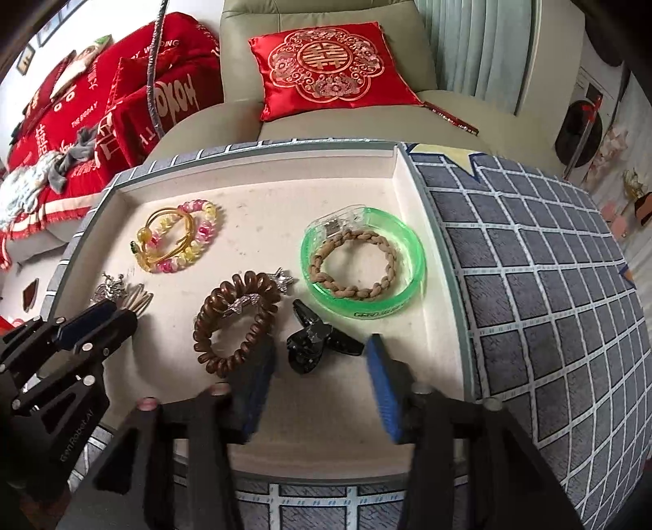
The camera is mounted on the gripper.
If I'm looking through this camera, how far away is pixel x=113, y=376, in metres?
0.121 m
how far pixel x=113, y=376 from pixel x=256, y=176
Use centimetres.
19.7 cm
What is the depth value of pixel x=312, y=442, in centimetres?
10.5 cm
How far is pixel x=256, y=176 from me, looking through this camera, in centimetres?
19.9 cm
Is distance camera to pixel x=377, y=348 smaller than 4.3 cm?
No
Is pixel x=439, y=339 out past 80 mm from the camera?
Yes
